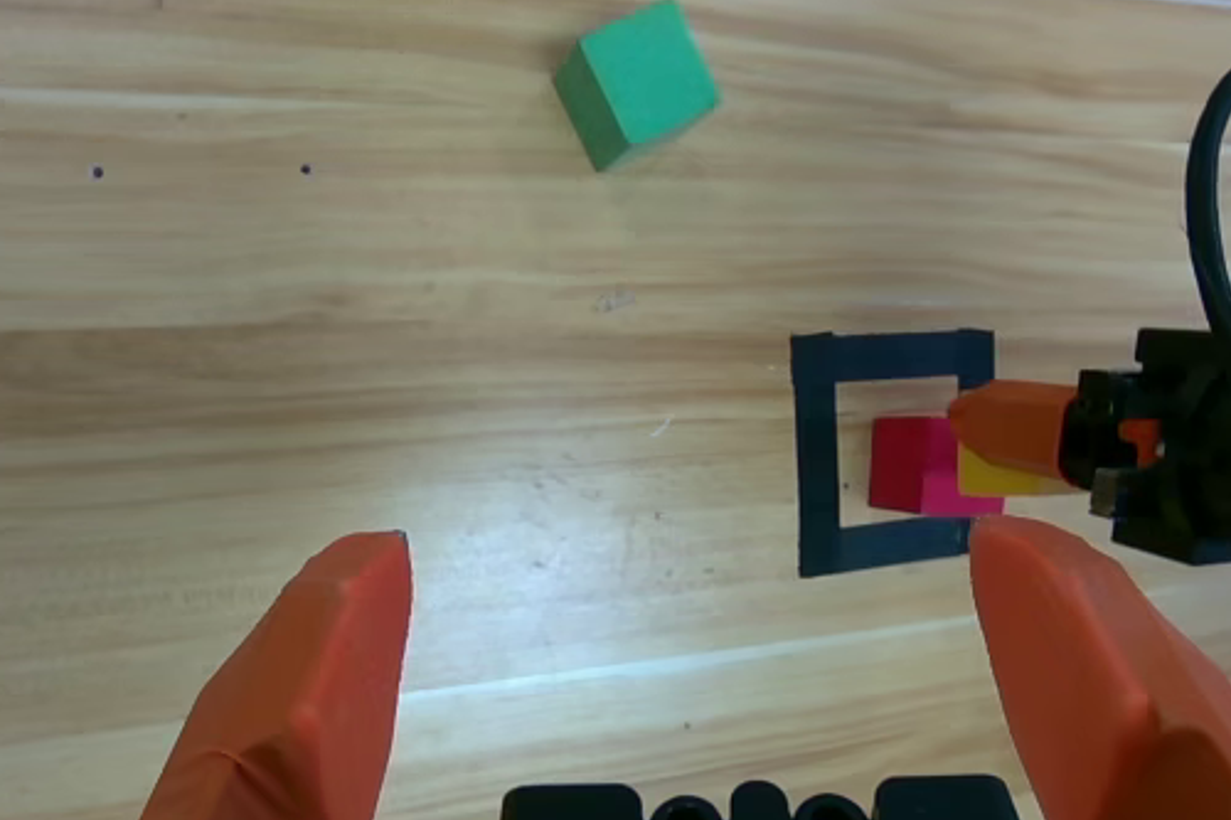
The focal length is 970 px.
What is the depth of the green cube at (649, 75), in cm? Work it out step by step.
Physical span ≈ 5.3 cm
Endpoints: (569, 115), (697, 52)
Apparent span = √((697 - 569)² + (115 - 52)²) = 143 px
Distance from the camera = focal length · physical span / apparent span = 970 · 5.3 / 143 = 36.0 cm
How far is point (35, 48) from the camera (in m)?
0.314
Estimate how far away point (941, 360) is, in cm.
43.0
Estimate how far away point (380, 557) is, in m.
0.129
